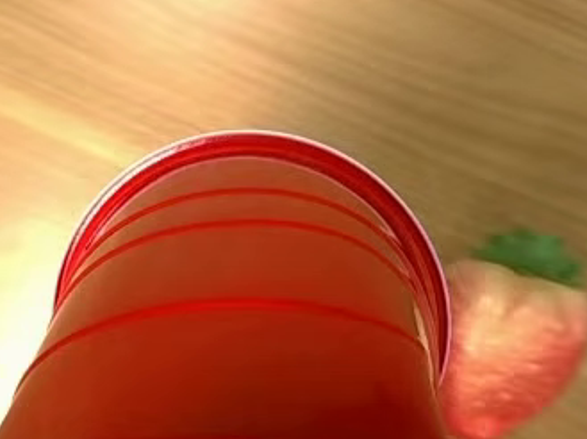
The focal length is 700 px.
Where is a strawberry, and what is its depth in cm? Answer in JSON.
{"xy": [518, 304], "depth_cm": 23.9}
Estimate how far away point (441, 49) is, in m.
0.279
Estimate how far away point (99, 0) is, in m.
0.280
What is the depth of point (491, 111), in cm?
28.0
